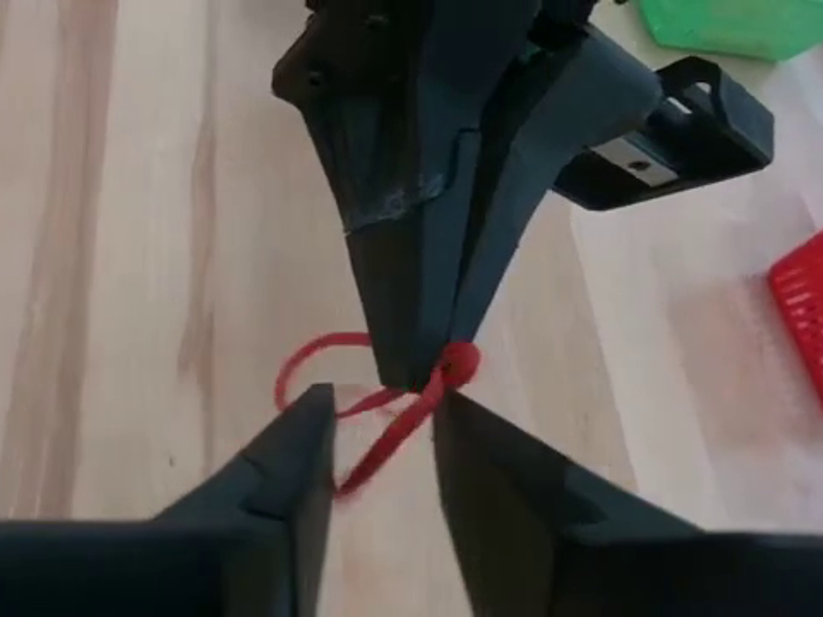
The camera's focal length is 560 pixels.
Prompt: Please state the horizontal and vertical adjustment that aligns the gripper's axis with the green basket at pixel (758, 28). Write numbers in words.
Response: right: two hundred sixty-six millimetres, up: one hundred two millimetres

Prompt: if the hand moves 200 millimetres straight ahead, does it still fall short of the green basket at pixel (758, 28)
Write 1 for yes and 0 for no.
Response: 1

